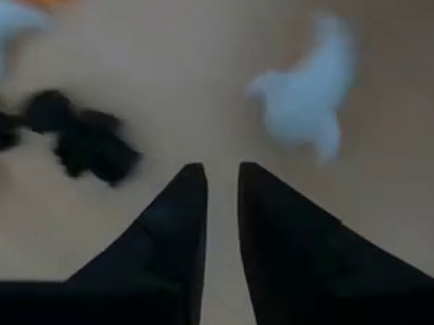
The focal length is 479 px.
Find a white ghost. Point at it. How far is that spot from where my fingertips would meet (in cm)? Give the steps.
Where the fingertips would meet: at (221, 177), depth ≈ 10.9 cm
White ghost: at (305, 101), depth ≈ 11.4 cm
Forward = object depth − fingertip depth = 11.4 − 10.9 = 0.5 cm
Right of the fingertips ≈ 2.1 cm
Down from the fingertips ≈ -1.7 cm
Distance = √(forward² + right² + down²) = √(0.5² + 2.1² + (-1.7)²) = 2.7 cm
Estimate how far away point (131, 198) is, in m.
0.14
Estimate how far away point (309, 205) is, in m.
0.08
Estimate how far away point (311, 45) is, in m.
0.12
